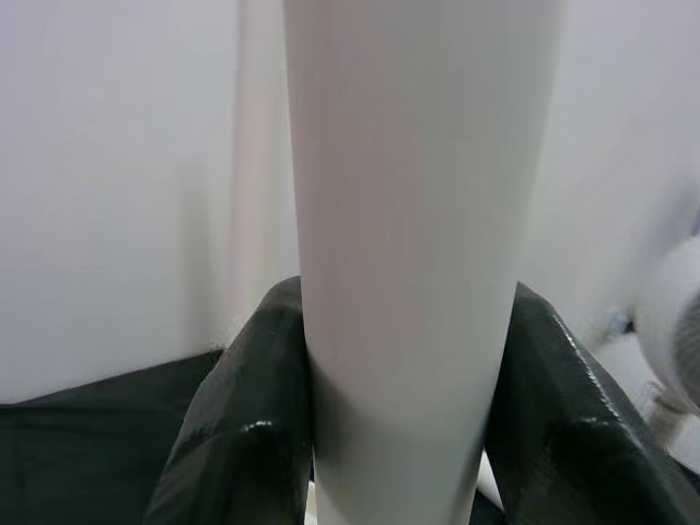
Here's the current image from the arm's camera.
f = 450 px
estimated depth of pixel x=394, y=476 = 3 inches
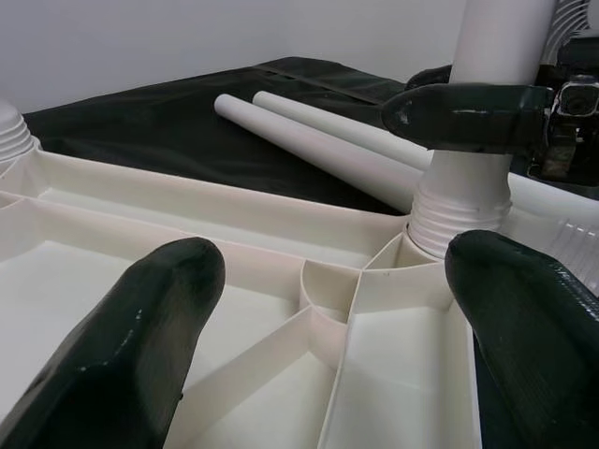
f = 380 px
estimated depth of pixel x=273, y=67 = 26 inches
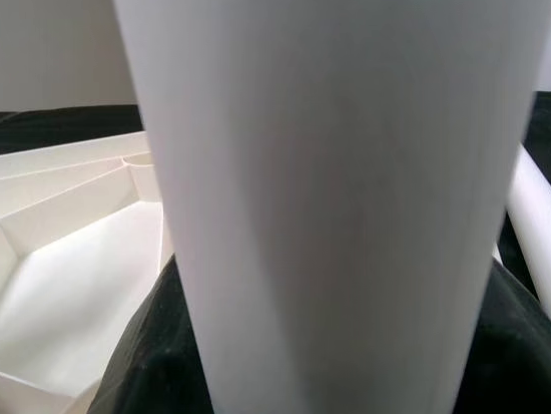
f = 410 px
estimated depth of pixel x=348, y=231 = 2 inches
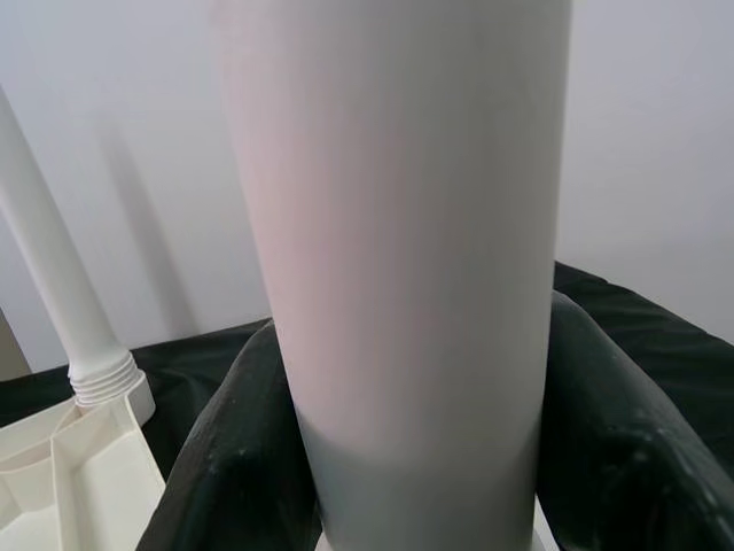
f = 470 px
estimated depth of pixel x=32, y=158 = 15 inches
